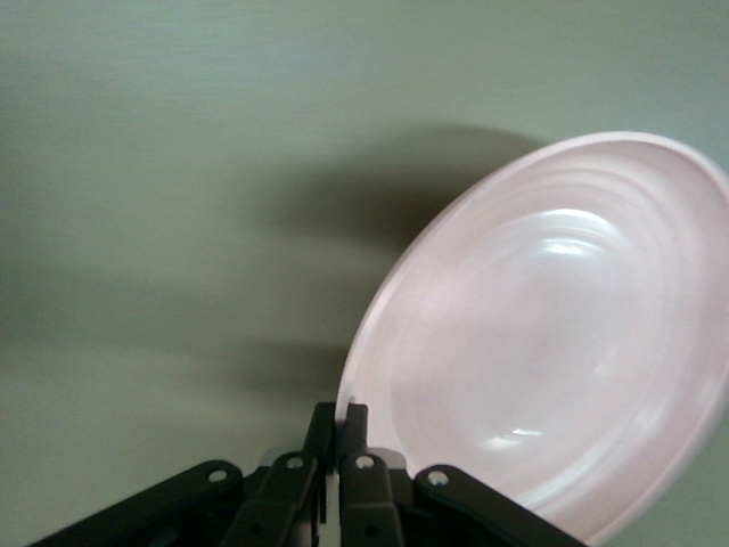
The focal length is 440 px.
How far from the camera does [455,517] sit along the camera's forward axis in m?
0.099

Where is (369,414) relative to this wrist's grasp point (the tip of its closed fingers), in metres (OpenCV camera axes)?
(0.011, -0.009, 0.008)

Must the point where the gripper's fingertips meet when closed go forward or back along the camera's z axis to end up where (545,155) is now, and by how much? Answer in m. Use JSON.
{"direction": "back", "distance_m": 0.020}

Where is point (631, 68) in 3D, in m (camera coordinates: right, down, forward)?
(0.118, -0.094, 0.196)

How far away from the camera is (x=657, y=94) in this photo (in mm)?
200

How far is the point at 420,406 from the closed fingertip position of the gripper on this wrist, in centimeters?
4.1

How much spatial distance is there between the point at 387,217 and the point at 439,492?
13.2 centimetres

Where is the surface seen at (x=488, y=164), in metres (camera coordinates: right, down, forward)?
(0.056, -0.053, 0.205)

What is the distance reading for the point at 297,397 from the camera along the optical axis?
9.31 inches

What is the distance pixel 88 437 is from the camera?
236 mm

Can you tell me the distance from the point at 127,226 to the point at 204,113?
0.064m

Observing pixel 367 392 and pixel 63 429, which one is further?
pixel 63 429

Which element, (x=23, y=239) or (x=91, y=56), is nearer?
(x=91, y=56)

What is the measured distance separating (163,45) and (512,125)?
0.154 meters

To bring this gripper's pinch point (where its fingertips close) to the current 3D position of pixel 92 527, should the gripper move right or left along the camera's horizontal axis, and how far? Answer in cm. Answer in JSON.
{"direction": "left", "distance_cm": 4.7}

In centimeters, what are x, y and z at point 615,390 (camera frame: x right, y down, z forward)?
(11.8, 5.3, 20.8)

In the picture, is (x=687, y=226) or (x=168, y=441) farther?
(x=168, y=441)

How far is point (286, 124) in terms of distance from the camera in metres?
0.194

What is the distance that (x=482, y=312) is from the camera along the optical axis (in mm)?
185

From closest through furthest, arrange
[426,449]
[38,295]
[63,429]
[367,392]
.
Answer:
[367,392] → [426,449] → [38,295] → [63,429]

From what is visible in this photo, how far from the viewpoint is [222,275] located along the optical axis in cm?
21.3

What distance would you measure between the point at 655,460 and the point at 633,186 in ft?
0.448

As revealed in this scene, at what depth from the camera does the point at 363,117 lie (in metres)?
0.195

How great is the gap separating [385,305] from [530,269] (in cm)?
6.7

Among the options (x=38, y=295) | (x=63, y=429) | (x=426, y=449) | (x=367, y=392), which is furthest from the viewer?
(x=63, y=429)

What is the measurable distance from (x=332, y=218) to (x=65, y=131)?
0.121 m

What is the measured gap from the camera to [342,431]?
5.77 inches
